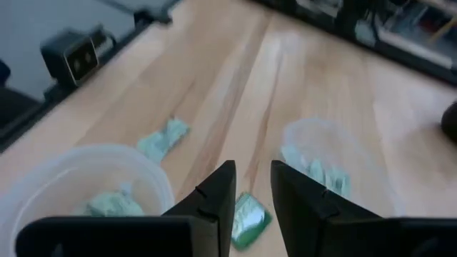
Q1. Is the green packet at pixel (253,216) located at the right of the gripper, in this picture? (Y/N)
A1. Y

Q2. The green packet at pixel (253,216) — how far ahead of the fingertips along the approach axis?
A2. ~9.1 cm

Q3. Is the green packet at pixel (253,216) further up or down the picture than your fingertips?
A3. down

